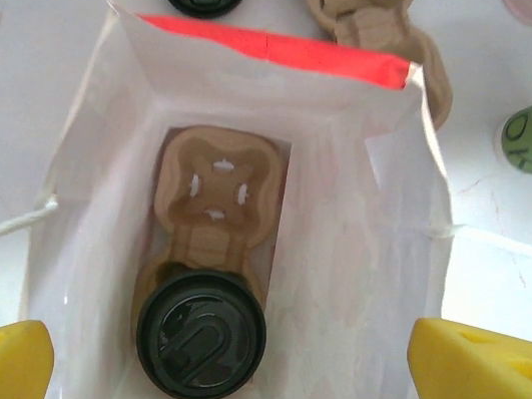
Q1. If the picture loses rows of pixels from its bottom, does the green cup outlast the takeout coffee?
A1. yes

Q2. To help a person at the camera spot the brown cardboard carrier, should I tell them it's right or left of the green cup?
A2. left

Q3. Which piece, right or left, would the takeout coffee land in if the picture were sliced top to bottom at a point between the green cup and the takeout coffee?
A3. left

Q4. Dragging the white paper bag at (102, 203) to the left in the image: away from the centre or toward the centre?
A4. away from the centre

Q5. Suppose the white paper bag at (102, 203) gets nudged to the right in the picture; would it end up more centred?
A5. yes

